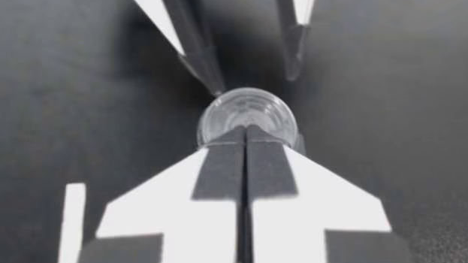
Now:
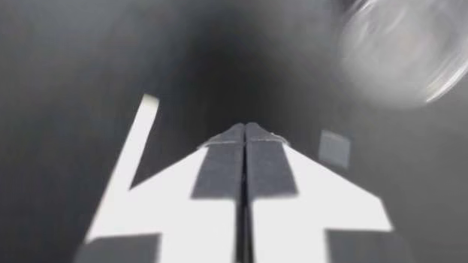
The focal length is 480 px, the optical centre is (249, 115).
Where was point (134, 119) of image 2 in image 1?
[65, 210]
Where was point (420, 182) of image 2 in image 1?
[397, 146]
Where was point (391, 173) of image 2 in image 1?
[361, 150]
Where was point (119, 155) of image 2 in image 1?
[60, 255]
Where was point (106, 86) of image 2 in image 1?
[26, 189]
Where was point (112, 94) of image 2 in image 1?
[35, 194]
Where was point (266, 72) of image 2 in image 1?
[189, 101]
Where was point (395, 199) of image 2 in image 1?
[374, 176]
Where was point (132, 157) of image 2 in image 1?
[74, 251]
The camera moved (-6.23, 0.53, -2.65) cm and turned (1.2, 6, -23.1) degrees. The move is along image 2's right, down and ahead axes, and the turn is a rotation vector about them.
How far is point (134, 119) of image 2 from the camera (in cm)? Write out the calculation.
Same point in image 1: (65, 210)
Lens distortion: small
Corrected for the turn = (65, 210) rotated by (-1.2, -6, 23.1) degrees = (-21, 131)
Shift in x = -21 - 134 = -155 px
Pixels from centre = -21 - 249 = -270 px
Depth = (focal length * move right - pixels from centre * move ahead) / shift = (480 * (-6.23) - (-270) * (-2.65)) / (-155) = (-2990.4 - 715.5) / (-155) = -3705.9 / (-155) = 23.9 cm
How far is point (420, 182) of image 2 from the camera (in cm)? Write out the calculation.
Same point in image 1: (397, 146)
Lens distortion: small
Corrected for the turn = (397, 146) rotated by (-1.2, -6, 23.1) degrees = (320, 200)
Shift in x = 320 - 420 = -100 px
Pixels from centre = 320 - 249 = 71 px
Depth = (focal length * move right - pixels from centre * move ahead) / shift = (480 * (-6.23) - 71 * (-2.65)) / (-100) = (-2990.4 - (-188.15)) / (-100) = -2802.25 / (-100) = 28.0 cm
